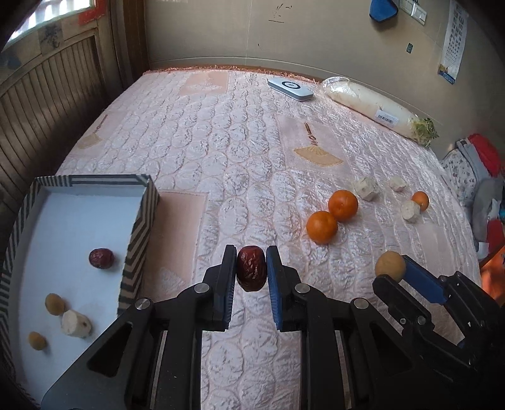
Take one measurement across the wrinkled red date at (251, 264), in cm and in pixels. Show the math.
Actual size: about 2.8 cm
Edge pixels: (251, 245), (251, 291)
Size in the image = 291 - 245 = 46 px
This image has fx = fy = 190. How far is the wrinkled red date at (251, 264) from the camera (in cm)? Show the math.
Distance from the camera = focal length * actual size / size in the image = 190 * 2.8 / 46 = 11.6 cm
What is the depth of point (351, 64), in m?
0.529
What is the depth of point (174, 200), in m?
0.197
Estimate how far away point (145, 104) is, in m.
0.311
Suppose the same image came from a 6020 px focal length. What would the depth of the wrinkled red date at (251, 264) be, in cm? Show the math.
Distance from the camera = focal length * actual size / size in the image = 6020 * 2.8 / 46 = 366.4 cm
